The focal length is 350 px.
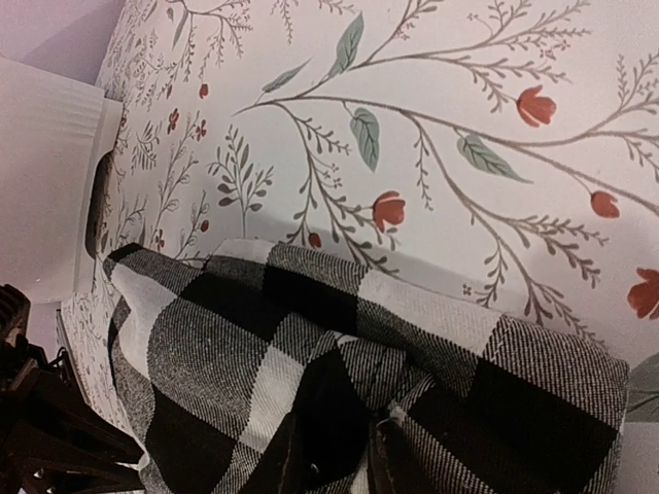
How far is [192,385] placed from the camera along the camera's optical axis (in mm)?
96

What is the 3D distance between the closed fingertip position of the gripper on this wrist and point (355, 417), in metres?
0.016

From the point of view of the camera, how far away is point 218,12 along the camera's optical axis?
0.607ft

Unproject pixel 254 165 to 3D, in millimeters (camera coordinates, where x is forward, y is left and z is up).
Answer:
(147, 33, 35)

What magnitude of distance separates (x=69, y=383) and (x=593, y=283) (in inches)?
25.07

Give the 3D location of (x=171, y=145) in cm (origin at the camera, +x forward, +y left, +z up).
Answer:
(20.4, 10.3, 6.4)

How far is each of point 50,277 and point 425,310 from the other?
1.208 feet

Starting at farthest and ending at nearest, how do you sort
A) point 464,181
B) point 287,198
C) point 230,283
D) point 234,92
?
point 234,92, point 287,198, point 230,283, point 464,181

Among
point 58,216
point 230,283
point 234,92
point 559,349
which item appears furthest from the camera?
point 58,216

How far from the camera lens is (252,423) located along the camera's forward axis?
0.288 feet

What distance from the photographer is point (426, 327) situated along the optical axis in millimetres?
85

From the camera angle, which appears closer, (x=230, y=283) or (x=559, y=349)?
(x=559, y=349)

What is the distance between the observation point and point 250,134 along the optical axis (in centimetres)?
15.1

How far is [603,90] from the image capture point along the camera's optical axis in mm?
66

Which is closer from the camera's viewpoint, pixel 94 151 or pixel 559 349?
pixel 559 349

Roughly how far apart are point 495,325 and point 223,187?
0.133 m

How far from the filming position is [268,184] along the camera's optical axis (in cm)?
14.1

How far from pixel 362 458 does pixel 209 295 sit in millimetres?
68

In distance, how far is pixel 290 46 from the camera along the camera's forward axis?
5.44 inches

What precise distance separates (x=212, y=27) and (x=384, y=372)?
220 millimetres

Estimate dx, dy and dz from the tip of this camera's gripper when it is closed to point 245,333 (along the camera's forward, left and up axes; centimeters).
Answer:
(0.2, 2.5, 2.7)

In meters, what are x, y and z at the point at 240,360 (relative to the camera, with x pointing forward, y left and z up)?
(0.091, 0.025, -0.032)

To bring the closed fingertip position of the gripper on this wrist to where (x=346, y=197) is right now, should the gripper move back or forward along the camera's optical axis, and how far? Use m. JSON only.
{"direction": "forward", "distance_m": 0.023}

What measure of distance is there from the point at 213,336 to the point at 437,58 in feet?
0.357

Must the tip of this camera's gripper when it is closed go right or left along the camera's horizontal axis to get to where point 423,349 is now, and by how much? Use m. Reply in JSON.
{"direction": "right", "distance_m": 0.022}

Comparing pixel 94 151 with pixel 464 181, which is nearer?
pixel 464 181

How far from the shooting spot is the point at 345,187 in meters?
0.116
